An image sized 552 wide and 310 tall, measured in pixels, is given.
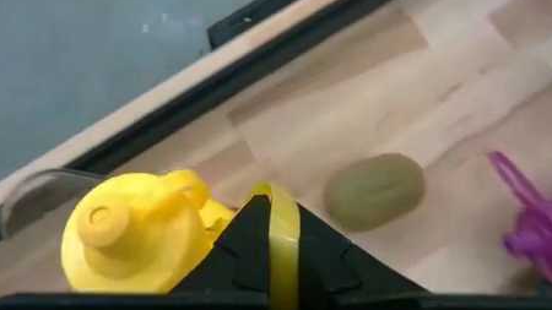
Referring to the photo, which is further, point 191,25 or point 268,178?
point 191,25

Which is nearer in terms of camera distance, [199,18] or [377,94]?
[377,94]

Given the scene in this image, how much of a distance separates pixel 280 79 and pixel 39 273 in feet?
0.808

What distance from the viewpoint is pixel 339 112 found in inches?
12.84

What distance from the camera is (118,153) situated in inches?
11.90

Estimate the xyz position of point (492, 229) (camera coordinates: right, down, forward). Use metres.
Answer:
(0.162, 0.056, 0.319)

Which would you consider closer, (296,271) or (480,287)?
(296,271)

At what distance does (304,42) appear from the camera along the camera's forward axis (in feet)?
1.064

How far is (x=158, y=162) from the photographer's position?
312mm

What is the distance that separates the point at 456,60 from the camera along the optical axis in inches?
13.29

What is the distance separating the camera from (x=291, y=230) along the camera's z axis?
0.083 metres

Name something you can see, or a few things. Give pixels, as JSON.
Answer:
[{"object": "yellow bottle", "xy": [140, 227]}]

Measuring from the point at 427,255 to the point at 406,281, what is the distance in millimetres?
272

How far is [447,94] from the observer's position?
0.333 metres

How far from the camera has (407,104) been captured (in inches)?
12.99

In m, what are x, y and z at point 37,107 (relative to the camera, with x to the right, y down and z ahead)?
(-0.750, -0.150, 1.167)

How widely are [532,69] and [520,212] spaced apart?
0.414ft

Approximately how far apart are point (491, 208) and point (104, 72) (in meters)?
1.159
